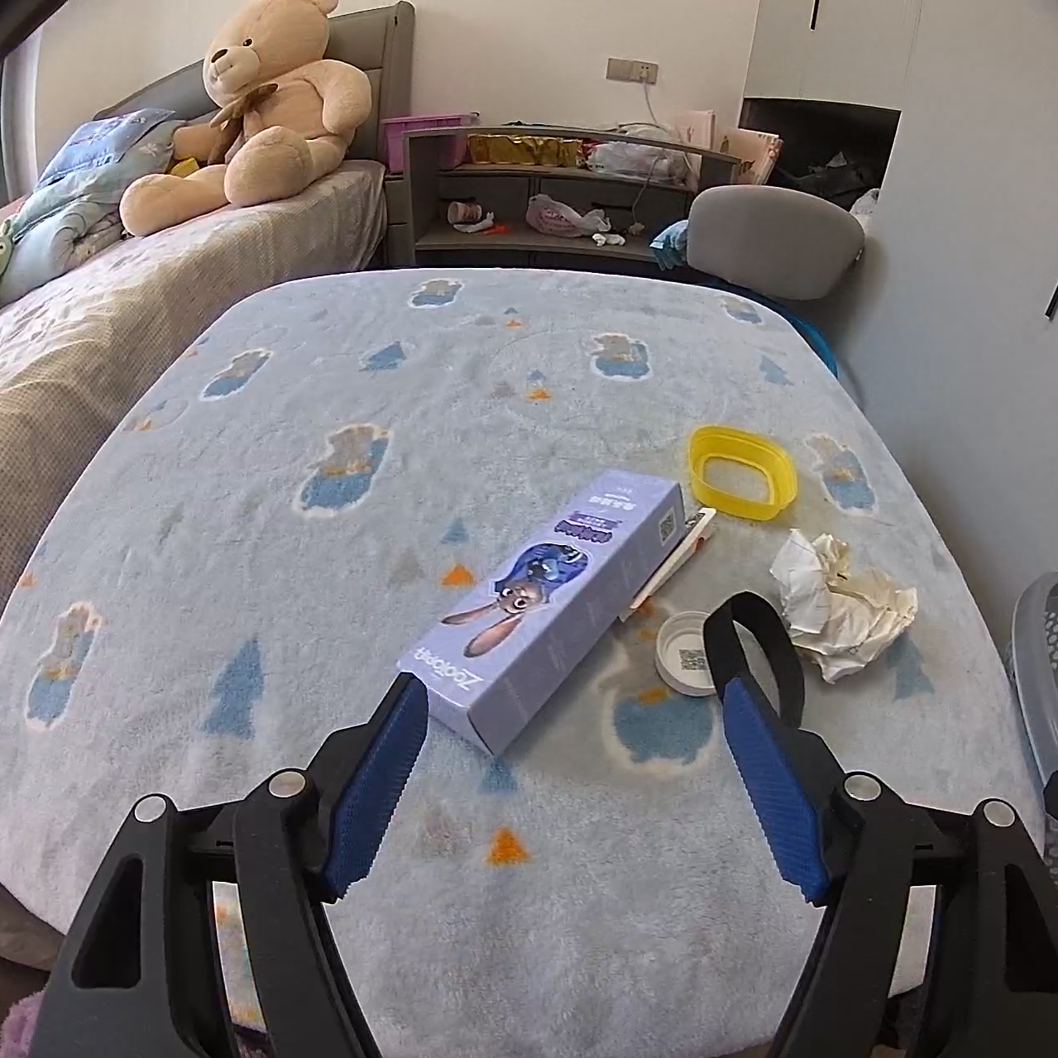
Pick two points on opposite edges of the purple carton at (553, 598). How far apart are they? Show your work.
Actual span: about 4.9 cm
Edges: (513, 558), (596, 641)
Span in the image = sqrt((596 - 513)^2 + (641 - 558)^2) = 117 px
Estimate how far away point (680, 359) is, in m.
0.417
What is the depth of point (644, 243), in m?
1.142
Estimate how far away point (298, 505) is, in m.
0.268
